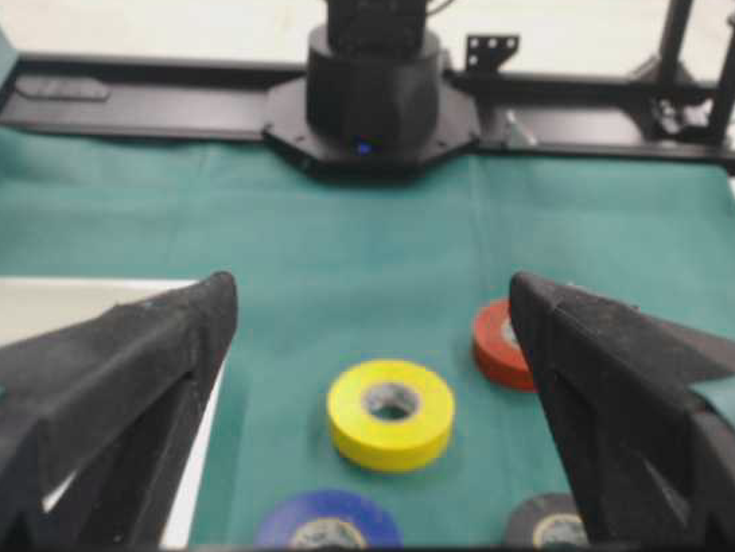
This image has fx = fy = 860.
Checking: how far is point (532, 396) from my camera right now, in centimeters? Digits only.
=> 54.7
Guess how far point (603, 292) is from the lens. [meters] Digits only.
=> 0.641
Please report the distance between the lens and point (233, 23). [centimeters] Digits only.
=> 329.7
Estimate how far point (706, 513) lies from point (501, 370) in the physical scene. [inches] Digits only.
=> 18.2
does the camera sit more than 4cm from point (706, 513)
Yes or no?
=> yes
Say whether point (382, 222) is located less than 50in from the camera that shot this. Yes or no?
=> yes
